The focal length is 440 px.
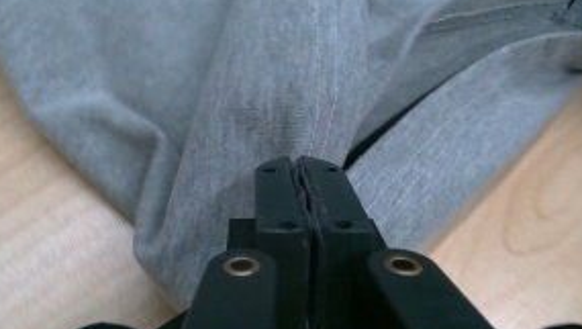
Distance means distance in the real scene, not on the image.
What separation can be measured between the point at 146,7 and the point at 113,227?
8.3 cm

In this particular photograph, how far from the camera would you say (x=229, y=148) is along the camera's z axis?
0.375 feet

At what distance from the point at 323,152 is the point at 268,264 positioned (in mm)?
57

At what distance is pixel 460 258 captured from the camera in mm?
153

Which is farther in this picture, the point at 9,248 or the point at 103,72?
the point at 103,72

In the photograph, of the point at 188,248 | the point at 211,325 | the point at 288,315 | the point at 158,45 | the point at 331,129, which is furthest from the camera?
the point at 158,45

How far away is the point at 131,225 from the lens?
12.4 cm

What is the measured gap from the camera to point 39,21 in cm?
14.2

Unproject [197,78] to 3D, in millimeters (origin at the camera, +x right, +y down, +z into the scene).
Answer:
(-32, -29, 150)

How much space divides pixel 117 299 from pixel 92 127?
0.164ft

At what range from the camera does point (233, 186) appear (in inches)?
4.37

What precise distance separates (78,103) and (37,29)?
0.04 m

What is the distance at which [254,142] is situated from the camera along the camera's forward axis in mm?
117

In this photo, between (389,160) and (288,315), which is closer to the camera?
(288,315)

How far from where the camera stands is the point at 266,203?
0.09m

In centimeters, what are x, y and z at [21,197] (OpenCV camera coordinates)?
(-8.2, 1.0, 12.8)

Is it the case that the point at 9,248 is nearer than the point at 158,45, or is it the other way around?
the point at 9,248

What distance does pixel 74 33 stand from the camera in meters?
0.15

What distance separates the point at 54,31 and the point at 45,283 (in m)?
0.08

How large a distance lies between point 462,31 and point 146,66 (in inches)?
4.93

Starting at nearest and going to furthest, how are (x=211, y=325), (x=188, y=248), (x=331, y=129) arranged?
(x=211, y=325)
(x=188, y=248)
(x=331, y=129)

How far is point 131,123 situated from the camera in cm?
12.8

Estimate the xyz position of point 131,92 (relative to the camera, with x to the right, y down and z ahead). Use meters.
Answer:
(-0.052, -0.023, 0.142)
